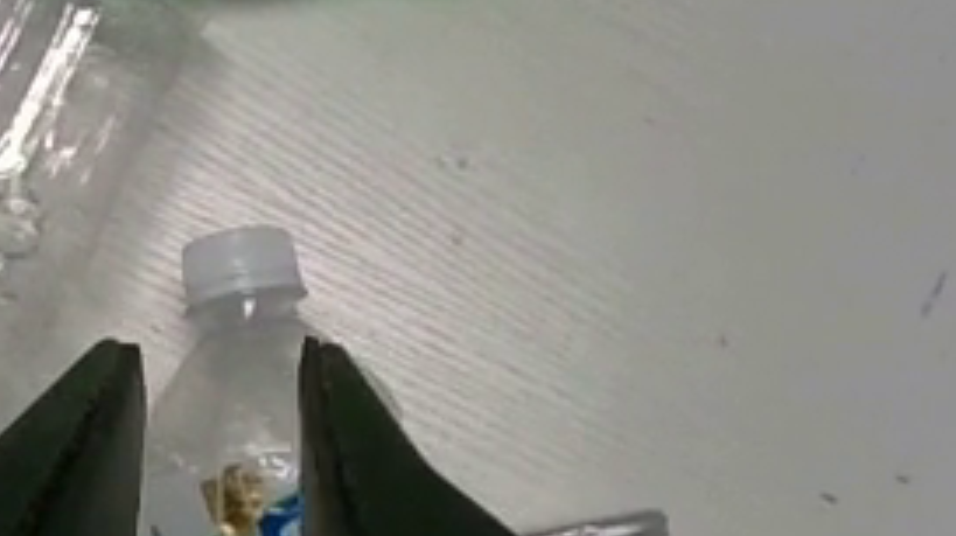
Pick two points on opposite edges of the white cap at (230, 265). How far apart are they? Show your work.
Real size: about 3.0 cm
Edge pixels: (182, 270), (297, 259)
Size in the image = sqrt((297 - 182)^2 + (270 - 259)^2) = 116 px
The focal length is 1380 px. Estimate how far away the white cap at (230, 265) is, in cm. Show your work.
Distance from the camera = focal length * real size / size in the image = 1380 * 3.0 / 116 = 35.7 cm
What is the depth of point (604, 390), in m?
0.391
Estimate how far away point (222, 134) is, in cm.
40.4
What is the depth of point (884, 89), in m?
0.414
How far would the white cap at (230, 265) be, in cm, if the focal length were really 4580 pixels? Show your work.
Distance from the camera = focal length * real size / size in the image = 4580 * 3.0 / 116 = 118.4 cm
